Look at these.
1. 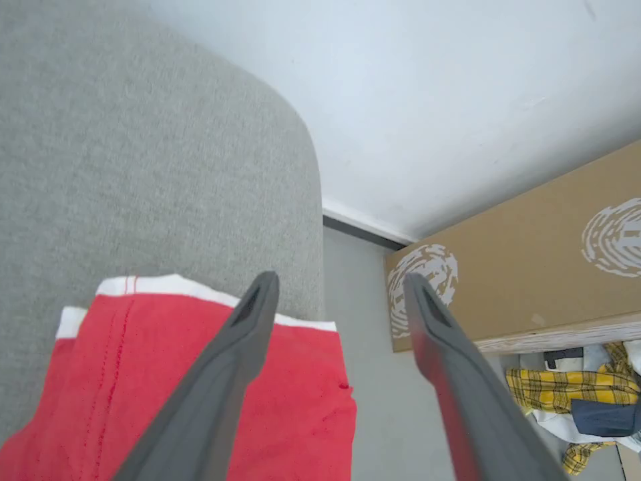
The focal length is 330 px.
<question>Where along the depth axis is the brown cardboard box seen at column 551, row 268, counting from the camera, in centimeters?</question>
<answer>50.2 cm</answer>
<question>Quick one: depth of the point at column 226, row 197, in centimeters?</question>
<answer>25.4 cm</answer>
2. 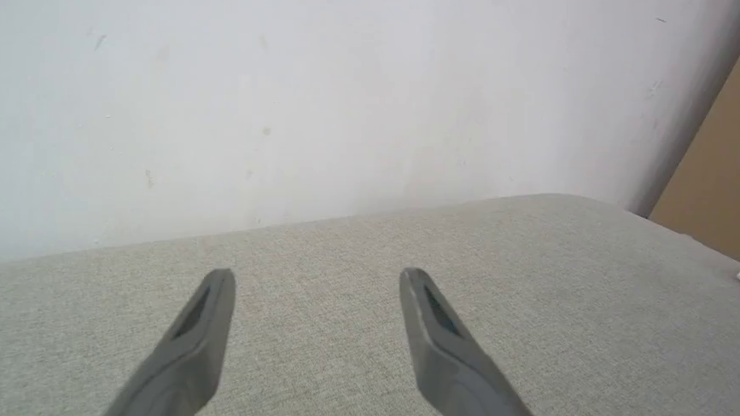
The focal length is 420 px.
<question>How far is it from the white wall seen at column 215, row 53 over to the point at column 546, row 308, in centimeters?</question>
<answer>36.6 cm</answer>
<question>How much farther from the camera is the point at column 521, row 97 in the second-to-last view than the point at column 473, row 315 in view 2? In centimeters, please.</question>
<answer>21.3 cm</answer>
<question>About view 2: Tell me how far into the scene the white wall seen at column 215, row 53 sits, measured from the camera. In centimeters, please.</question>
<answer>40.8 cm</answer>
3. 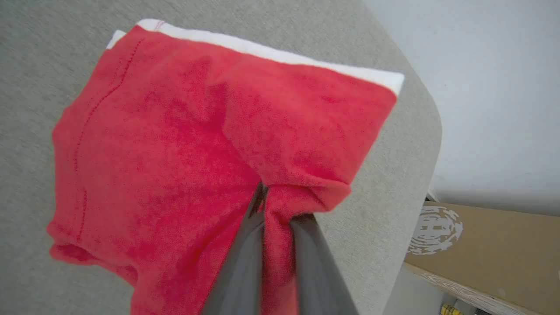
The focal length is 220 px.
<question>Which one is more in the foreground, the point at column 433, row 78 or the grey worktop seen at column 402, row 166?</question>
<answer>the grey worktop seen at column 402, row 166</answer>
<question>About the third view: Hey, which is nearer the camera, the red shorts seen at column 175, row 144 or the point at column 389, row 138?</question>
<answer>the red shorts seen at column 175, row 144</answer>
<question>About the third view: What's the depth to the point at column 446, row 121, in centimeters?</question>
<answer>51.0 cm</answer>
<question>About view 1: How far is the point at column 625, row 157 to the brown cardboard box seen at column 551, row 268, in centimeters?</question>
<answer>19.2 cm</answer>
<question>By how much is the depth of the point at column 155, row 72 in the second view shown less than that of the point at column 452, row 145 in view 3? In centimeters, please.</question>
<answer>17.3 cm</answer>
